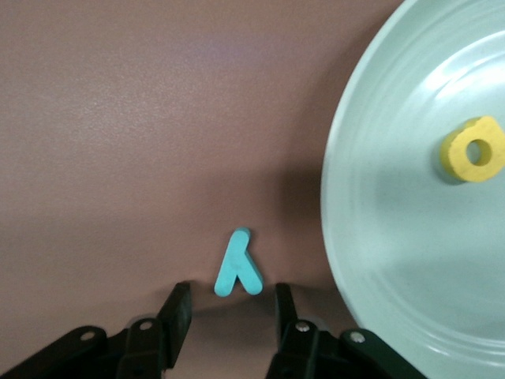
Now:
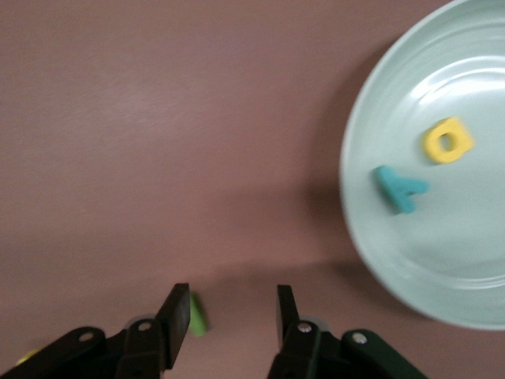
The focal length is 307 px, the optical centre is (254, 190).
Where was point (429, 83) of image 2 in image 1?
[451, 68]
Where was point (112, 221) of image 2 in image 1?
[28, 256]
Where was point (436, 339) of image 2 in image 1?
out of view
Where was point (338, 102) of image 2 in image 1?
[323, 96]
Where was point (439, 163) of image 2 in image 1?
[464, 180]
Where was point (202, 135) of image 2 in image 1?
[139, 144]
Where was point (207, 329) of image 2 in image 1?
out of view
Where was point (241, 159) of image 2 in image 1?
[192, 176]
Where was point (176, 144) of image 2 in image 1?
[106, 157]
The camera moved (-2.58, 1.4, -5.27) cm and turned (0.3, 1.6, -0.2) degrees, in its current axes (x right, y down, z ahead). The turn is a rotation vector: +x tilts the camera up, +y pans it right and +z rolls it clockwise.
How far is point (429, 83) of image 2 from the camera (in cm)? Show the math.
Match in image 1: (451, 68)
Lens distortion: small
With the camera's turn undone = (451, 68) rotated by (-0.3, -1.6, 0.2) degrees = (439, 73)
Disparity in x = 439 − 429 = 10 px
Pixels from centre = 439 − 254 = 185 px
Depth = (focal length × move right − pixels from centre × move ahead) ÷ disparity = (307 × (-2.58) − 185 × (-5.27)) ÷ 10 = (-792.06 − (-974.95)) ÷ 10 = 182.89 ÷ 10 = 18.3 cm
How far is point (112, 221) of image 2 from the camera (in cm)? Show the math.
Match in image 1: (28, 256)
Lens distortion: small
With the camera's turn undone = (28, 256) rotated by (-0.3, -1.6, 0.2) degrees = (14, 258)
Disparity in x = 14 − 112 = -98 px
Pixels from centre = 14 − 254 = -240 px
Depth = (focal length × move right − pixels from centre × move ahead) ÷ disparity = (307 × (-2.58) − (-240) × (-5.27)) ÷ (-98) = (-792.06 − 1264.8) ÷ (-98) = -2056.86 ÷ (-98) = 21.0 cm
